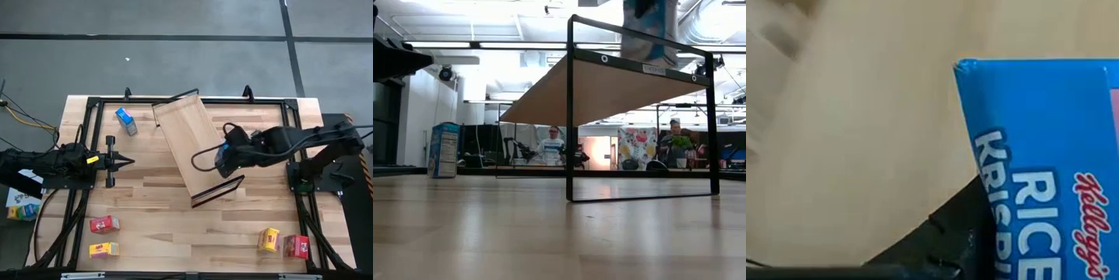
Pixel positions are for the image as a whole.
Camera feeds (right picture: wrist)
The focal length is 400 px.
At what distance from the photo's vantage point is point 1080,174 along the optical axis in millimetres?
67

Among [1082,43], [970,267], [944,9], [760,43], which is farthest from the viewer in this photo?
[760,43]

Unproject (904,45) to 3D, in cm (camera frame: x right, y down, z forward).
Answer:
(-1.6, -5.7, 24.5)

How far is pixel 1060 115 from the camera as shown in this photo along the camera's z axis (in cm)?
7.0

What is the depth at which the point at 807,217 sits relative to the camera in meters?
0.241

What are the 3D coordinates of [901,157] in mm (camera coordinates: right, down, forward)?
(-16, 9, 235)

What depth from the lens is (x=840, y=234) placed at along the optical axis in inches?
9.28

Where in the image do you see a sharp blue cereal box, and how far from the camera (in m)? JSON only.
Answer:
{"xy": [1057, 188], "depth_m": 0.068}

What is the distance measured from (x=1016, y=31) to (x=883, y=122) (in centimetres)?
9.5

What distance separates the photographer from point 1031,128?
71 mm

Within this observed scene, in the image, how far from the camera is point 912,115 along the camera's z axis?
0.237 metres

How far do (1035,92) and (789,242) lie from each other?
204 millimetres

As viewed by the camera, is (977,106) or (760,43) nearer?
(977,106)

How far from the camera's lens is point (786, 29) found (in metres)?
0.437

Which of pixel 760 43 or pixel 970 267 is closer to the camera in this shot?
pixel 970 267

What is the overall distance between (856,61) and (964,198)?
184 millimetres

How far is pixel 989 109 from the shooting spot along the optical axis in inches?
2.92
